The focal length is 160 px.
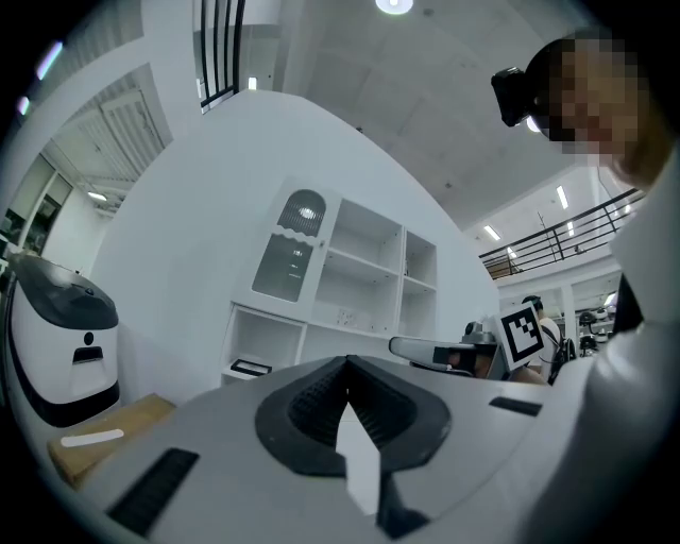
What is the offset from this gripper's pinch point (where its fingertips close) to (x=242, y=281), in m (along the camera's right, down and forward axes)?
(-0.372, -0.023, 0.422)

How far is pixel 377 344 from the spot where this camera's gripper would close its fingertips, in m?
0.90

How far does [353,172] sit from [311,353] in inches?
53.24

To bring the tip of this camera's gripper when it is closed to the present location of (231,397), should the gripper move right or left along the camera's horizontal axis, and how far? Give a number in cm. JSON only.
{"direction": "left", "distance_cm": 5.7}

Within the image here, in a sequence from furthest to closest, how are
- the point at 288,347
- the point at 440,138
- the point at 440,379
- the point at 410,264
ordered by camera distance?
the point at 440,138
the point at 410,264
the point at 288,347
the point at 440,379

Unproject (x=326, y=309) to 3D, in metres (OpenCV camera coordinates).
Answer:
(-0.085, 0.201, 0.854)

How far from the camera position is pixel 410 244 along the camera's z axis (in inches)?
39.45

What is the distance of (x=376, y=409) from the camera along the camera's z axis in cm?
7.3

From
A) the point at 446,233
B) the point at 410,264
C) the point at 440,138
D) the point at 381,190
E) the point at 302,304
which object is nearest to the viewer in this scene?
the point at 302,304

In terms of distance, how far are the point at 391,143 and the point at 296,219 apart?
4.76 metres

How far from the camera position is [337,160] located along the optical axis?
1187mm

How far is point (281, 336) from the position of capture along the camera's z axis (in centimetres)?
74.2

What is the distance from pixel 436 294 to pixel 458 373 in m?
0.82

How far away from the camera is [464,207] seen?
4421mm

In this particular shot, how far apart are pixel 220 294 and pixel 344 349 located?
71.0 cm

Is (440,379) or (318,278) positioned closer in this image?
(440,379)

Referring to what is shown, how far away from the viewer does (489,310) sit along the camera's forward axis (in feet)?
4.87

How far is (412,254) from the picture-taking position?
108.5 cm

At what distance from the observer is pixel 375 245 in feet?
3.54

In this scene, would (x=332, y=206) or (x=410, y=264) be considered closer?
(x=332, y=206)

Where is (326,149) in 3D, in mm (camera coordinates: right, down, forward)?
(-137, -1080, 1192)

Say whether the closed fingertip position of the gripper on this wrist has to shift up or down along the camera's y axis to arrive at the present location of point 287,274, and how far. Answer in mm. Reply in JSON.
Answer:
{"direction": "up", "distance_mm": 46}

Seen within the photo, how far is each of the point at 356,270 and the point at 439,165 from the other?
16.712ft

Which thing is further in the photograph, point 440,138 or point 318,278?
point 440,138

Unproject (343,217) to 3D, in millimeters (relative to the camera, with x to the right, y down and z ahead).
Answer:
(8, -332, 926)

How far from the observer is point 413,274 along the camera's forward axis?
1.05 meters

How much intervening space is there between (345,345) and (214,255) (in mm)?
866
